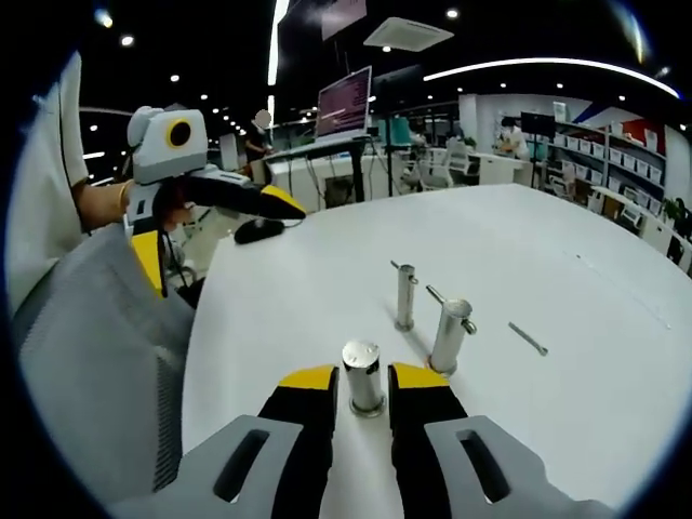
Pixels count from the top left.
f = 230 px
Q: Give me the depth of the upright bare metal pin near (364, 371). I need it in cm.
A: Somewhere near 10.6 cm.
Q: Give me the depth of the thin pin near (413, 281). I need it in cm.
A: Somewhere near 17.2 cm.
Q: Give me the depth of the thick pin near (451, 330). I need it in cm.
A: Somewhere near 13.2 cm.
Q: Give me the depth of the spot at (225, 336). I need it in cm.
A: Somewhere near 20.8 cm.
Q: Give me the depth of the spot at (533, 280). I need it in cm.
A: Somewhere near 24.1 cm.
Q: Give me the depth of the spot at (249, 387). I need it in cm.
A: Somewhere near 15.6 cm.
